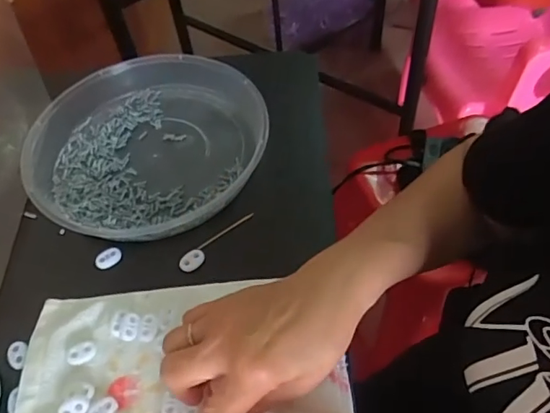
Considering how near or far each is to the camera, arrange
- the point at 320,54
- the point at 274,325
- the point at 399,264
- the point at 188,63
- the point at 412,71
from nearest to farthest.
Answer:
the point at 274,325 → the point at 399,264 → the point at 188,63 → the point at 412,71 → the point at 320,54

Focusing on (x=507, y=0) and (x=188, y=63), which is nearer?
(x=188, y=63)

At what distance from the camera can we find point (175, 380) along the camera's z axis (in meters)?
0.310

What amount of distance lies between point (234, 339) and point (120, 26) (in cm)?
95.7

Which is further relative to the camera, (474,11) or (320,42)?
(320,42)

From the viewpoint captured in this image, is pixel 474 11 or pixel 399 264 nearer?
pixel 399 264

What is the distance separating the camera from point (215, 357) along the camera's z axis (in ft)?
1.012

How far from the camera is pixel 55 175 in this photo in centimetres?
50.8

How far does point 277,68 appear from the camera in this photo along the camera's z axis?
165.6 cm

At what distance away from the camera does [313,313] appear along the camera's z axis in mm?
313

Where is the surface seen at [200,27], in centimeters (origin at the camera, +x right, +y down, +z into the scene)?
(-24.9, -59.7, 165.4)

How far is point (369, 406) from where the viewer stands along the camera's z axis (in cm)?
50.6

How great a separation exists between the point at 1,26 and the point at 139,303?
0.311 meters

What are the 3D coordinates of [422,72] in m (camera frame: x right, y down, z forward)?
(0.368, -0.334, 1.237)

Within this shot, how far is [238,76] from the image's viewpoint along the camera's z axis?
530 millimetres

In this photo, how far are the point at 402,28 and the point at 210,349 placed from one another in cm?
183.0

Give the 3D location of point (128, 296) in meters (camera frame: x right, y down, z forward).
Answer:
(-0.123, 0.075, 0.416)

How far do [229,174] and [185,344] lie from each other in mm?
202

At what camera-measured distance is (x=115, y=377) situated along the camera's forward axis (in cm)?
37.7

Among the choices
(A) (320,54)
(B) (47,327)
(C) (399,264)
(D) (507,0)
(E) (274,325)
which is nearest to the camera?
(E) (274,325)

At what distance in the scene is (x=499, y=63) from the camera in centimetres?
129.7

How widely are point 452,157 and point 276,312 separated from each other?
230 millimetres

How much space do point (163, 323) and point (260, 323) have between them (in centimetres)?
11.6
